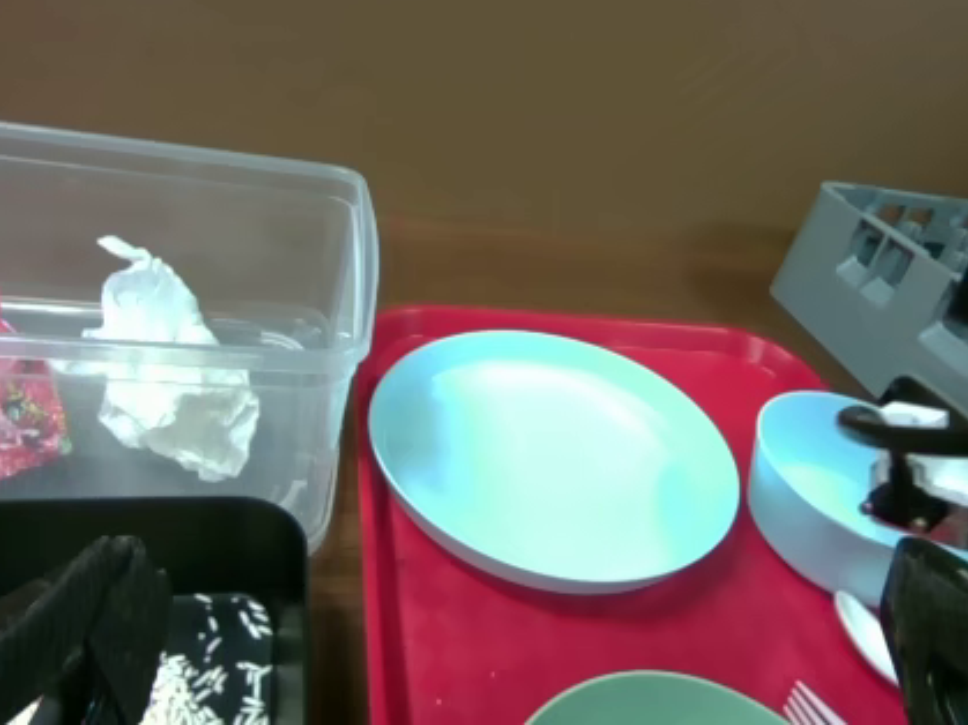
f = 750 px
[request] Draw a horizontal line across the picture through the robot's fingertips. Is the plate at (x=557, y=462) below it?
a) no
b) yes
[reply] a
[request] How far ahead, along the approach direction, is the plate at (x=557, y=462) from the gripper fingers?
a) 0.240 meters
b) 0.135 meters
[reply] a
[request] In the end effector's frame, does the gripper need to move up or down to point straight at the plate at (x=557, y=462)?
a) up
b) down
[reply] b
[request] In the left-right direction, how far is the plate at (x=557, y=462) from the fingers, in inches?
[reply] 0.6 inches to the right
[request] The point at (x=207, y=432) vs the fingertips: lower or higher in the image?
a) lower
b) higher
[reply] b
